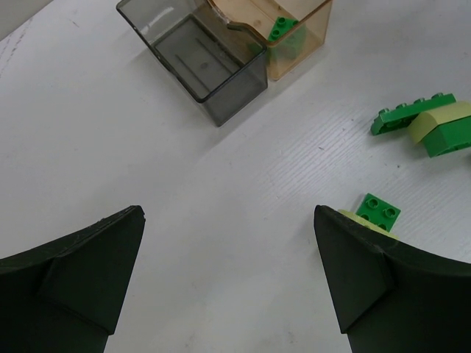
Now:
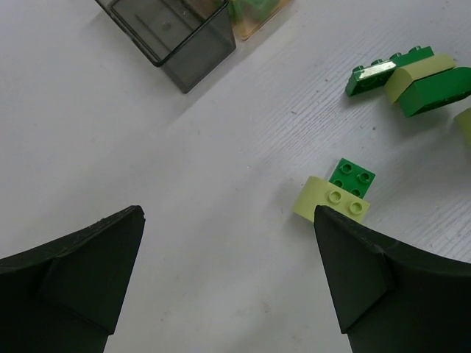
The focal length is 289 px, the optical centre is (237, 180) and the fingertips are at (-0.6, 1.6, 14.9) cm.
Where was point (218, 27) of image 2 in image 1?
[253, 69]
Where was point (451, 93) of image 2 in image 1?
out of view
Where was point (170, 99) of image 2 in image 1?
[203, 131]
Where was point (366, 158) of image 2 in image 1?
[391, 194]
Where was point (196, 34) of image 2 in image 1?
[234, 77]
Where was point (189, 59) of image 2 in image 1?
[227, 97]
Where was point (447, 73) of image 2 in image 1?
[468, 119]
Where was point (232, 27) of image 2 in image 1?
[266, 69]
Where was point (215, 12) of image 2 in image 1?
[254, 58]
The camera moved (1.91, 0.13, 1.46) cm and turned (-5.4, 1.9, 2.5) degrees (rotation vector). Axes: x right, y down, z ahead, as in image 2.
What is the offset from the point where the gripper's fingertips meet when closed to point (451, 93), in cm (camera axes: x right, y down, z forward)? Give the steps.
Same point in image 1: out of view, so can't triangulate
Estimated depth ≈ 20.5 cm
Right of the camera ≈ 15.4 cm
Down from the camera ≈ -6.3 cm
From the fingertips = (right, down, depth) - fingertips = (15.4, -6.3, 20.5) - (-0.6, 1.6, 14.9) = (16.0, -7.9, 5.6) cm
Between the fingers? no
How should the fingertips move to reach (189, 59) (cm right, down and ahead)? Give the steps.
Same point in image 1: (227, 97)
Lens distortion: small
With the camera's turn undone = (227, 97) rotated by (5.4, -1.9, -2.5) degrees = (213, 67)
Disparity in x = 213 - 189 = 24 px
Pixels from centre = 213 - 237 = -24 px
Depth = (focal length · move right - pixels from centre · move ahead) / disparity = (289 · 1.91 - (-24) · 1.46) / 24 = (551.99 - (-35.04)) / 24 = 587.03 / 24 = 24.5 cm
Right of the camera = (x - centre x) · depth / focal length = (189 - 237) · 24.5 / 289 = -4.1 cm
Down from the camera = (y - centre y) · depth / focal length = (59 - 180) · 24.5 / 289 = -10.3 cm
From the fingertips = (right, down, depth) - fingertips = (-4.1, -10.3, 24.5) - (-0.6, 1.6, 14.9) = (-3.5, -11.9, 9.6) cm
Between the fingers? no
